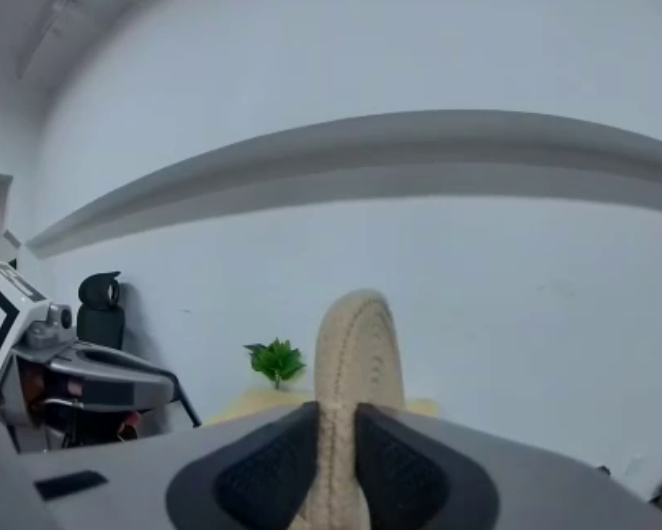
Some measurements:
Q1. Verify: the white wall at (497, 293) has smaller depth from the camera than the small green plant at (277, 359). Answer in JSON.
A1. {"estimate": true}

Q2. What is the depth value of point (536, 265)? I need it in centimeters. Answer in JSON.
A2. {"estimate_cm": 56.4}

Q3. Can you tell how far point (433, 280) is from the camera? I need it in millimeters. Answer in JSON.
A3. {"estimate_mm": 646}

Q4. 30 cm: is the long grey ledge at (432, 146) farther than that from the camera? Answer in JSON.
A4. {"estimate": true}

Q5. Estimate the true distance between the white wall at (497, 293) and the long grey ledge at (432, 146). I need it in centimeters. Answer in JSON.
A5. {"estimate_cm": 45.4}

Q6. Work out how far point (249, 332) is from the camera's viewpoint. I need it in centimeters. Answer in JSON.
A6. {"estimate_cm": 81.0}

